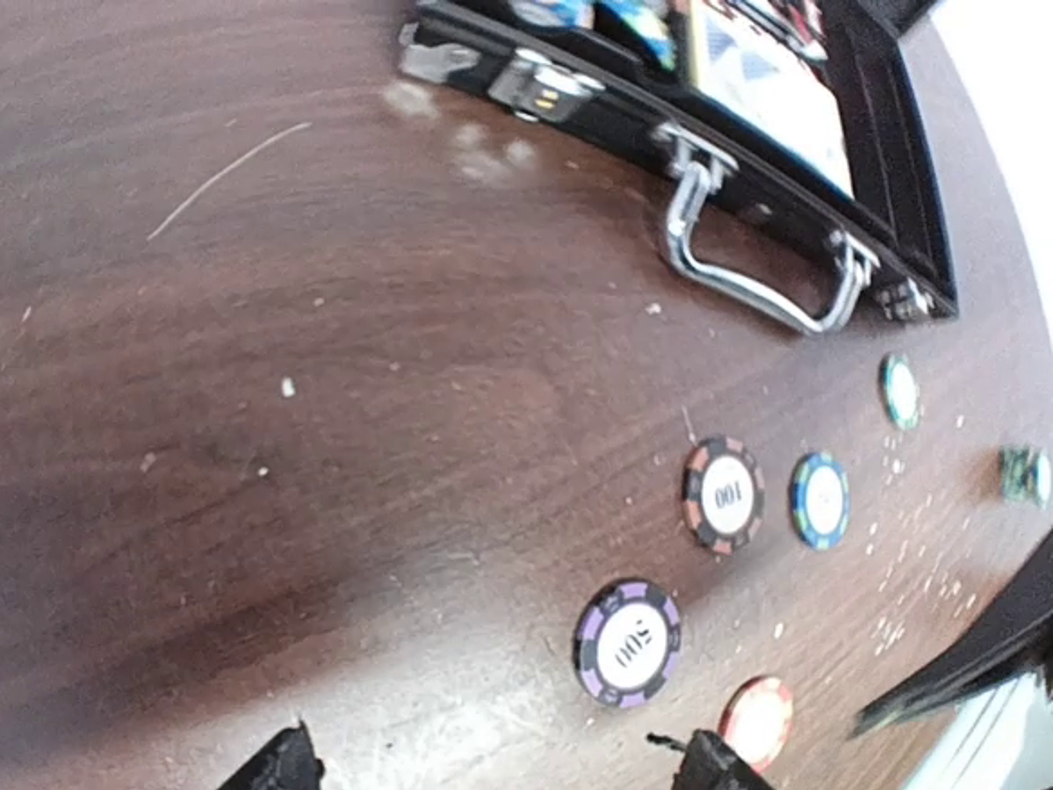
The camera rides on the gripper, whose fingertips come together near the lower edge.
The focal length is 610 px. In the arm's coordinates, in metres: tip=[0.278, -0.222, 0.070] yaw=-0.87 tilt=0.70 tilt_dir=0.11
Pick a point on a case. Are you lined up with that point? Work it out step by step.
Case: at (594, 82)
Where the gripper would land if lowered vertically: (397, 683)
Offset right in the picture ≈ 0.042 m
Offset up in the picture ≈ 0.170 m
Picture right, in the arm's axes = (cos(yaw), sin(yaw)) = (cos(-0.87), sin(-0.87)) = (0.645, -0.764)
Picture up, in the arm's axes = (-sin(yaw), cos(yaw)) = (0.764, 0.645)
Move = offset right × picture right + offset up × picture up = 0.042 × (0.645, -0.764) + 0.170 × (0.764, 0.645) = (0.157, 0.078) m
Goal = tip + move = (0.278, -0.222) + (0.157, 0.078) = (0.435, -0.144) m
Distance to move = √(0.157² + 0.078²) = 0.175 m
Lined up (within 0.02 m)? 0.175 ≥ 0.02, so no
